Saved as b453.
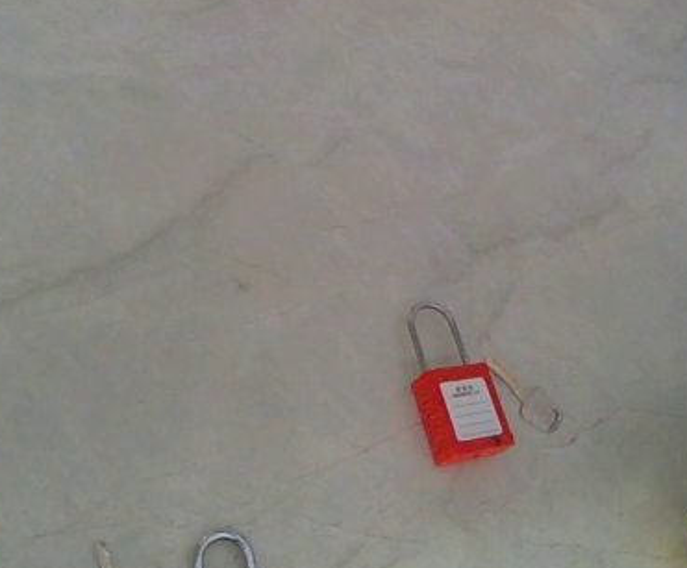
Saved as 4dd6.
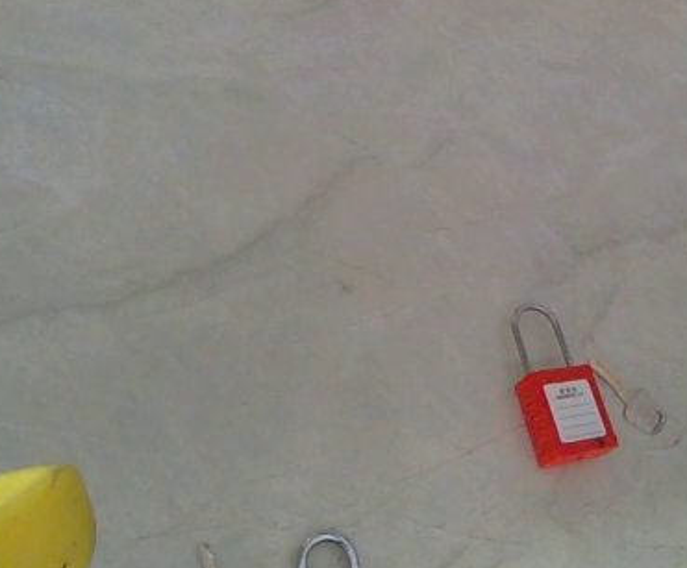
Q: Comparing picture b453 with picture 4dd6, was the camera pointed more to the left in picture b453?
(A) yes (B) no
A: (B) no
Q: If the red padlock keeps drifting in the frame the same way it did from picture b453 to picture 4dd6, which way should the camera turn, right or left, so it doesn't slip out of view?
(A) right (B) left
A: (A) right
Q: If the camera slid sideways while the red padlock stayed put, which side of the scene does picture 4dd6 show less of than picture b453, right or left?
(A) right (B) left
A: (A) right
